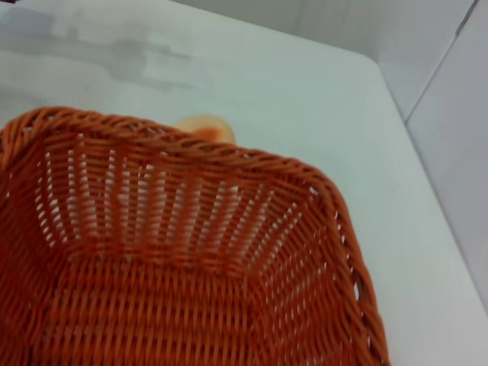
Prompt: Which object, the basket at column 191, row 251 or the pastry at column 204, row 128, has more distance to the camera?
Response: the pastry

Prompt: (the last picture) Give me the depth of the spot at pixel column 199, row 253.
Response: around 31.9 cm

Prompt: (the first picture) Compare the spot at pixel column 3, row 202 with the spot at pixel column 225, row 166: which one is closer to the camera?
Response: the spot at pixel column 3, row 202

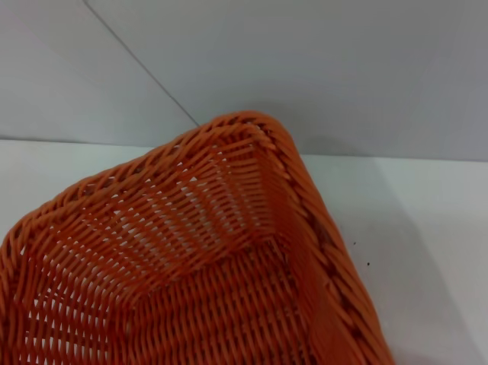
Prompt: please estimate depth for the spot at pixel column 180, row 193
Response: around 28.7 cm

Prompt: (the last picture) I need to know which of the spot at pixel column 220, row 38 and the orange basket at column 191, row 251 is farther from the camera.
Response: the orange basket at column 191, row 251

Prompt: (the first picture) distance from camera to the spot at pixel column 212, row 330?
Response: around 29.2 cm

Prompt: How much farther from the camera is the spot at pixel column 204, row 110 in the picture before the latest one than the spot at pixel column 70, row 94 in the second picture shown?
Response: 10.3 cm

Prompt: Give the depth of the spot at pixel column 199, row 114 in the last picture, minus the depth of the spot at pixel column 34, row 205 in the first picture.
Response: 7.3 cm

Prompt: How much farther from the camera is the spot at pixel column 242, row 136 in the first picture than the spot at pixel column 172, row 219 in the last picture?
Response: 16.5 cm

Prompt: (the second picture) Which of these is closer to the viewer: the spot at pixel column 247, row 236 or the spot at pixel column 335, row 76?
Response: the spot at pixel column 335, row 76

